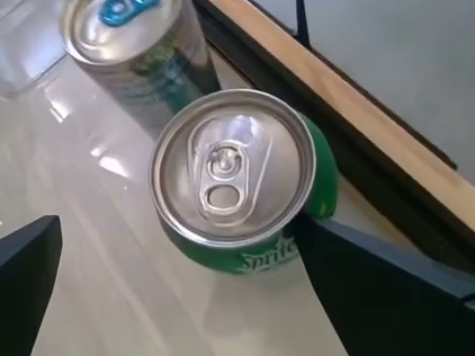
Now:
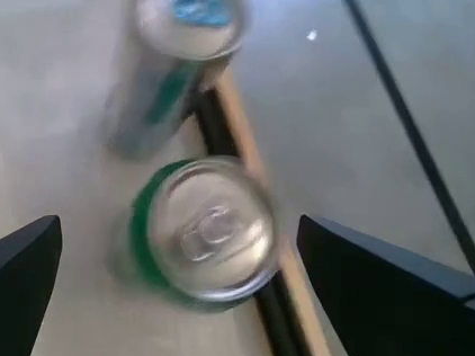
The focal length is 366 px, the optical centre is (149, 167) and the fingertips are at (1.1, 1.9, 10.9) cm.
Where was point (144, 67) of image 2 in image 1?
[114, 89]
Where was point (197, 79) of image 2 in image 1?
[177, 48]
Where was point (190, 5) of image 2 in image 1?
[114, 6]
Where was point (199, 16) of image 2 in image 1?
[131, 6]
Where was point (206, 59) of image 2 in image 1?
[164, 33]
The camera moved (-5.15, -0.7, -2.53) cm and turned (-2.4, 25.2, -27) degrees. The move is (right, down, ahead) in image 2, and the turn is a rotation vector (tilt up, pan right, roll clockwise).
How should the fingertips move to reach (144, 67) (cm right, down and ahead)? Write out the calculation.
Match in image 1: (114, 89)
Lens distortion: small
Without the rotation = (114, 89) rotated by (2.4, -25.2, 27) degrees = (-10, 13)
Shift in x = -10 - 144 = -154 px
Pixels from centre = -10 - 149 = -159 px
Depth = (focal length · move right - pixels from centre · move ahead) / shift = (366 · (-5.15) - (-159) · (-2.53)) / (-154) = (-1884.9 - 402.27) / (-154) = -2287.17 / (-154) = 14.9 cm
Right of the camera = (x - centre x) · depth / focal length = (144 - 149) · 14.9 / 366 = -0.2 cm
Down from the camera = (y - centre y) · depth / focal length = (67 - 167) · 14.9 / 366 = -4.1 cm
Offset = (right, down, depth) - fingertips = (-0.2, -4.1, 14.9) - (1.1, 1.9, 10.9) = (-1.3, -6.0, 4.0) cm
Between the fingers? no
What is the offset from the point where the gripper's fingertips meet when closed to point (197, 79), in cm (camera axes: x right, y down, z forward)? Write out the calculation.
Match in image 1: (177, 48)
Lens distortion: small
Without the rotation = (177, 48) rotated by (2.4, -25.2, 27) degrees = (75, 16)
Shift in x = 75 - 197 = -122 px
Pixels from centre = 75 - 149 = -74 px
Depth = (focal length · move right - pixels from centre · move ahead) / shift = (366 · (-5.15) - (-74) · (-2.53)) / (-122) = (-1884.9 - 187.22) / (-122) = -2072.12 / (-122) = 17.0 cm
Right of the camera = (x - centre x) · depth / focal length = (197 - 149) · 17.0 / 366 = 2.2 cm
Down from the camera = (y - centre y) · depth / focal length = (79 - 167) · 17.0 / 366 = -4.1 cm
Offset = (right, down, depth) - fingertips = (2.2, -4.1, 17.0) - (1.1, 1.9, 10.9) = (1.1, -6.0, 6.1) cm
Between the fingers? no
